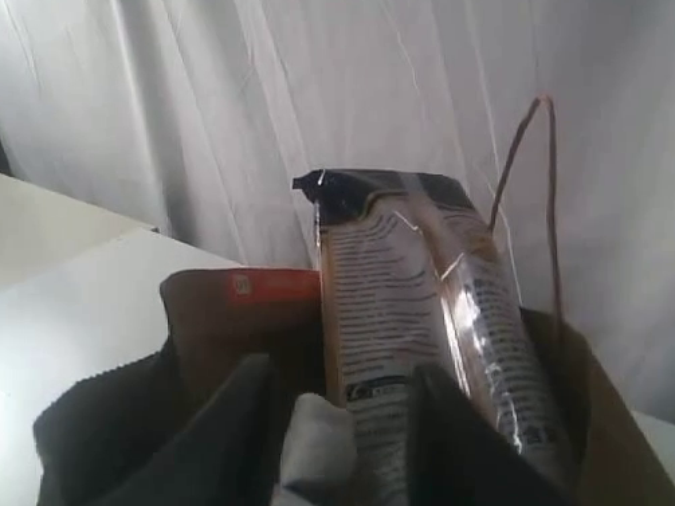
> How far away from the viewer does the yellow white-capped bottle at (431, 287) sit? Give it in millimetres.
I'd need a view that shows the yellow white-capped bottle, and this one doesn't.
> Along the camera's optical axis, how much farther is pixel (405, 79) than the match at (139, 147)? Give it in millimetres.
I don't see a match.
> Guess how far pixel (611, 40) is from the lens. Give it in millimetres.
514 mm
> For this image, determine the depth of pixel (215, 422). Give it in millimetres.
92 mm
